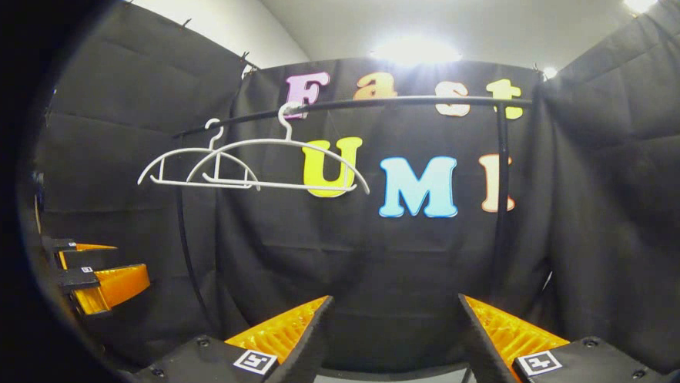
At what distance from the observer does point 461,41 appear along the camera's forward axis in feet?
6.974

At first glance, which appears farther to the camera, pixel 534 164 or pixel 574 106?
pixel 534 164

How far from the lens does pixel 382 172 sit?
3.599ft

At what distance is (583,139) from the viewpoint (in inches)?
23.60

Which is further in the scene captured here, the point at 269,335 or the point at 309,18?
the point at 309,18

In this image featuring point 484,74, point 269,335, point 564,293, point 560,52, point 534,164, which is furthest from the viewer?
point 560,52

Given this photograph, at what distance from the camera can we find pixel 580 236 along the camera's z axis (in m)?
0.573

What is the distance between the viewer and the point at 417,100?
0.406 meters

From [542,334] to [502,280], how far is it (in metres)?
1.127

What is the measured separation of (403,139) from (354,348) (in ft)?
3.906

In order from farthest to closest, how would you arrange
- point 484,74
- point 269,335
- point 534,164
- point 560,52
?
1. point 560,52
2. point 484,74
3. point 534,164
4. point 269,335

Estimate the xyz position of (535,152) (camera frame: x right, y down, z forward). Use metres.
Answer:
(0.910, -0.225, 0.885)

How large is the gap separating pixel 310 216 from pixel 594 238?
1.178 m

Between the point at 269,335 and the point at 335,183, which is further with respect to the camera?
the point at 335,183

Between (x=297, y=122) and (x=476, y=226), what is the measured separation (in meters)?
1.065

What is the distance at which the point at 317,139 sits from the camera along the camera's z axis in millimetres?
1216

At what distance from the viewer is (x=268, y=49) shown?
2380 millimetres

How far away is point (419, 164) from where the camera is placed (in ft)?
3.481

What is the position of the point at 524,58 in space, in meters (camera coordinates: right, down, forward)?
(2.134, -1.954, 1.983)

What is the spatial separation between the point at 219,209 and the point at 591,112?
1.734 m

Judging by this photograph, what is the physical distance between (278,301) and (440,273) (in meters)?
0.765

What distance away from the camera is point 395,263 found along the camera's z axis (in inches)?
39.72

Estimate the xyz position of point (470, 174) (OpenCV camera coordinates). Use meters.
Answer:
(0.579, -0.090, 0.985)
